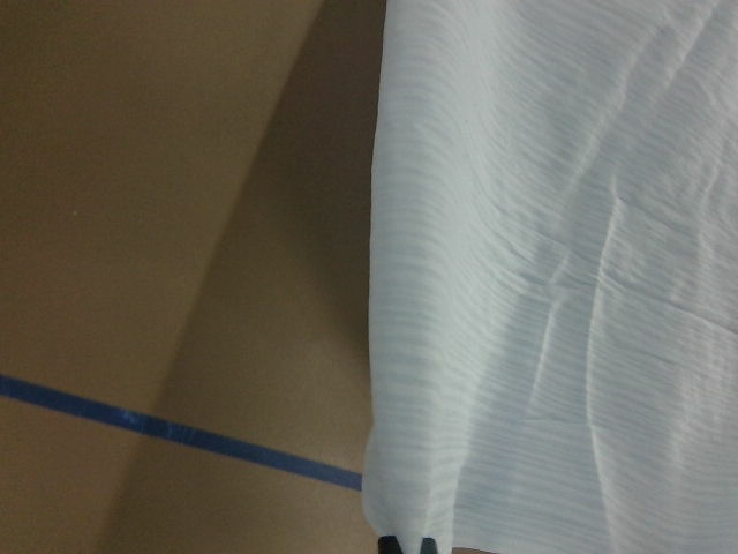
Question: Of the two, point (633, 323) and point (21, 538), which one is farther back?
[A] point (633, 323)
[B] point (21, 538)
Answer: A

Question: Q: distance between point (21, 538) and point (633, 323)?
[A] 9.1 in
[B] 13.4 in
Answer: B

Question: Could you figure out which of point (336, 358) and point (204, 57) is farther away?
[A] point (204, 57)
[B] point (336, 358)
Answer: B

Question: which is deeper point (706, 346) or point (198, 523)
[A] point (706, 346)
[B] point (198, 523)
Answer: A

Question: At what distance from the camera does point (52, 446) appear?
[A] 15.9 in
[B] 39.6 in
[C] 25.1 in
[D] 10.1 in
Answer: D

